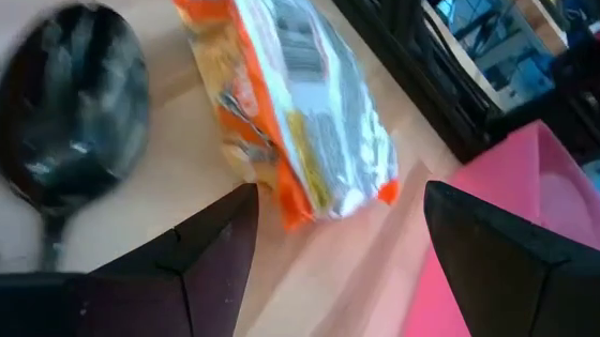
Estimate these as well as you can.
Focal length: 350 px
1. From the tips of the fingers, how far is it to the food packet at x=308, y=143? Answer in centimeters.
about 2.2 centimetres
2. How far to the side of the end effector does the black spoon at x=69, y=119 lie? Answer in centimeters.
left 7.9 centimetres
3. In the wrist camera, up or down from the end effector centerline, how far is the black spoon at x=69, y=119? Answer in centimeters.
up 2.8 centimetres
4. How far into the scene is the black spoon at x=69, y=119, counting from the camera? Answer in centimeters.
about 9.6 centimetres
